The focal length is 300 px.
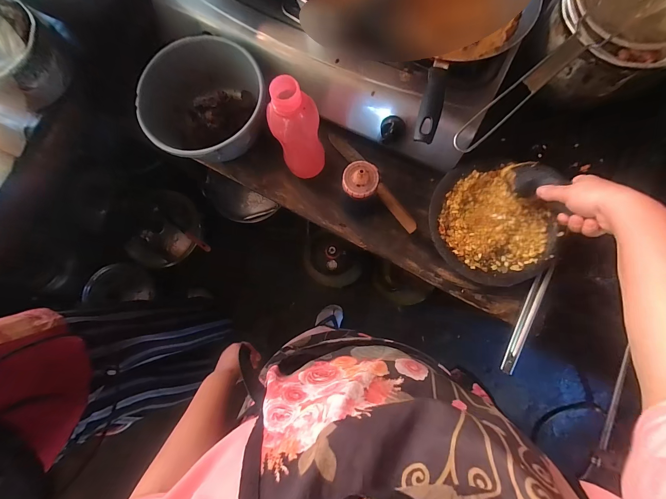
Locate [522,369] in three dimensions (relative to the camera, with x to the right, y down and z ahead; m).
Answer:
(0.785, 0.495, 1.231)

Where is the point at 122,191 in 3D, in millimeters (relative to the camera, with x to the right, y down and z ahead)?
(-855, -235, 1209)

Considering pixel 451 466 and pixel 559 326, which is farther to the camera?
pixel 559 326

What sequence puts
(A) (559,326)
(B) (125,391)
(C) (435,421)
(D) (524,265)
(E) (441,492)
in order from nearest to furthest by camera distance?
(E) (441,492)
(C) (435,421)
(D) (524,265)
(B) (125,391)
(A) (559,326)

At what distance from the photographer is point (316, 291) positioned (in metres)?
1.32

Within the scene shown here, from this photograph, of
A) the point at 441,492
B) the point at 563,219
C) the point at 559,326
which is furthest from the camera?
the point at 559,326

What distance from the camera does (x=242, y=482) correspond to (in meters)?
0.19

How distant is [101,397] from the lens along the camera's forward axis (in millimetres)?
793

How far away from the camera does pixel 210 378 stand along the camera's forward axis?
49.3 cm

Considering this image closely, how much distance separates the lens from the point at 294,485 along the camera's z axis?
18.4 centimetres

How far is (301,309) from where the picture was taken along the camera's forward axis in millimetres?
1327

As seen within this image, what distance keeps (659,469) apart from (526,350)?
1.24m

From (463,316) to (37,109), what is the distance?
4.615 feet

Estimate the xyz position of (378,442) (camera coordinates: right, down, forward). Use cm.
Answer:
(3.1, 13.2, 20.4)

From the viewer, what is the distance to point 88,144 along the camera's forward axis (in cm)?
107.2

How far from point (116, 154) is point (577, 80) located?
1.44 metres

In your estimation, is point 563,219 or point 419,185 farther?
point 419,185

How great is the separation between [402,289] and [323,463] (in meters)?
0.92

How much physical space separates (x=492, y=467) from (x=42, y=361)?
656 mm

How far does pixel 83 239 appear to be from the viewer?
1.21 metres

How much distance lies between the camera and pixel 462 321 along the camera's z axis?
1252mm

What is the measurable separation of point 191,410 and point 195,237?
873 millimetres

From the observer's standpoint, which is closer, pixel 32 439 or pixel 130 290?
pixel 32 439
